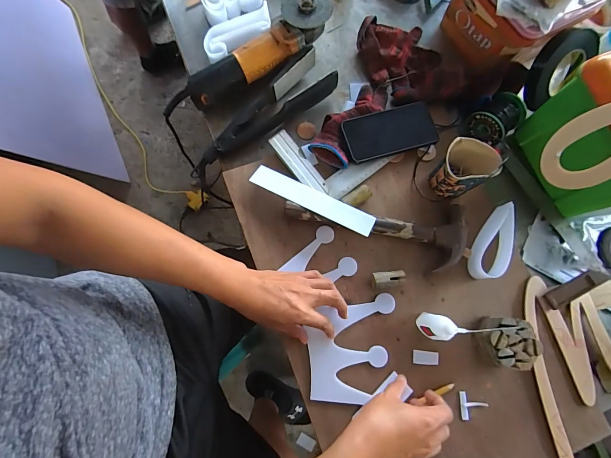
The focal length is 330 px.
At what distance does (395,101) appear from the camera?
0.62m

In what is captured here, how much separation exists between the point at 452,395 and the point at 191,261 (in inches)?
16.98

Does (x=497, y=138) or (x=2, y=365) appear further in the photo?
(x=497, y=138)

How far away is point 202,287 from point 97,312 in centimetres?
12.1

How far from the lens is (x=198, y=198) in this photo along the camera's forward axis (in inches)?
50.54

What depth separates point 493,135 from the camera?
1.825ft

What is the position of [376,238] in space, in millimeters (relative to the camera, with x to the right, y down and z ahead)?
(117, 15, 538)

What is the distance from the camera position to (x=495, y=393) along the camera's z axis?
0.50 m

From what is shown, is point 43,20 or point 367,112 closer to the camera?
point 367,112

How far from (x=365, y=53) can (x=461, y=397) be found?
0.62 m

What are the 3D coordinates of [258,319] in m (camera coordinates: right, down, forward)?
(-0.064, 0.123, 0.444)

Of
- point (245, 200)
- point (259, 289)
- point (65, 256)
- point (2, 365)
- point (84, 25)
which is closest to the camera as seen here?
point (2, 365)

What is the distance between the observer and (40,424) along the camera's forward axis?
255mm

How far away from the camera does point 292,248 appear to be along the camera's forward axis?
53.0 centimetres

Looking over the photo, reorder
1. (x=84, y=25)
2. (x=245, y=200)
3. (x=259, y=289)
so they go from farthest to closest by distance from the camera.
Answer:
1. (x=84, y=25)
2. (x=245, y=200)
3. (x=259, y=289)

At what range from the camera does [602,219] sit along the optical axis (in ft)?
1.88

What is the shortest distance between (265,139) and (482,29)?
0.44 meters

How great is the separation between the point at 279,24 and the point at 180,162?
2.928 ft

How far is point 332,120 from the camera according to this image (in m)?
0.56

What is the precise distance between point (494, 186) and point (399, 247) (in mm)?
210

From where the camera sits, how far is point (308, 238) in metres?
0.53

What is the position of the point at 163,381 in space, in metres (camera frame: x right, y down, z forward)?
(-0.183, 0.196, 0.420)

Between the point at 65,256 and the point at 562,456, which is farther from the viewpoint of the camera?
the point at 562,456
